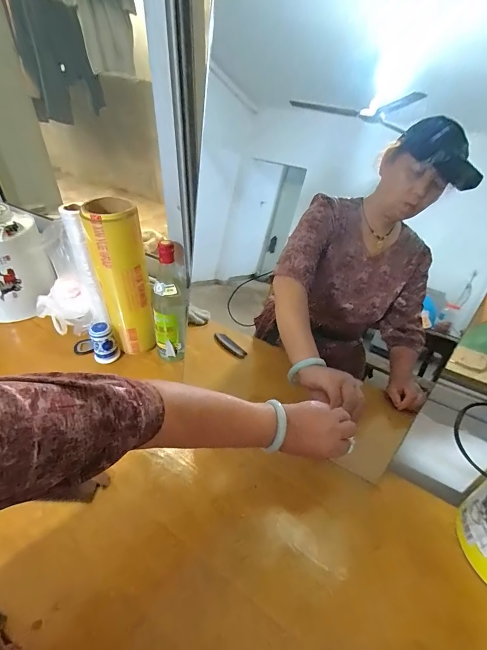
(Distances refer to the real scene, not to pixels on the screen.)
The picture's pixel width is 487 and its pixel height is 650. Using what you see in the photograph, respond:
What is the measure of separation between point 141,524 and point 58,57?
281.0 cm

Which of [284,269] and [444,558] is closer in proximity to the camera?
[444,558]

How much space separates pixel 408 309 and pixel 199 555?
0.82m

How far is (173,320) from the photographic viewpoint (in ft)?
2.07

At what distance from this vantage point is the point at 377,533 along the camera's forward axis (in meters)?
0.48

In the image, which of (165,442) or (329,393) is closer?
(165,442)

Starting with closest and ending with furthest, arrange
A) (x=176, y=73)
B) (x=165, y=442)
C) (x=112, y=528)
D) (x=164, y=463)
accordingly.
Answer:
(x=165, y=442)
(x=176, y=73)
(x=112, y=528)
(x=164, y=463)

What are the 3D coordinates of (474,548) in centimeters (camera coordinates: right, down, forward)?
(31.4, 30.3, 44.5)

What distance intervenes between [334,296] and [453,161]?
39.2 cm

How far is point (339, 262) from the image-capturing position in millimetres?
850

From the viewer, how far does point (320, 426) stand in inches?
17.70

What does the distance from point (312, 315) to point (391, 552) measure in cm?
56.5

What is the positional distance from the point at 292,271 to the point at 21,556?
0.65 metres

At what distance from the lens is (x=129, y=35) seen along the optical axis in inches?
68.68

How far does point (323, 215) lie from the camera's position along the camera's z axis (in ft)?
2.61

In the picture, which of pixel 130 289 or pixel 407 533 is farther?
pixel 130 289

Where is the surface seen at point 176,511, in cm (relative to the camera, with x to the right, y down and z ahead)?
(-10.1, 28.3, 49.6)

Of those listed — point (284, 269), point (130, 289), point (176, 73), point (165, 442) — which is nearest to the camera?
point (165, 442)

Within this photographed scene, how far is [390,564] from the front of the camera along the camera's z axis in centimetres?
45.4

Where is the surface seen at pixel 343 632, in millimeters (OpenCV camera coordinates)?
(120, 371, 394)

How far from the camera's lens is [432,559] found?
456mm

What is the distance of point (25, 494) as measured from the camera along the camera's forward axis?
0.26m

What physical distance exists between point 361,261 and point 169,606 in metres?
0.80
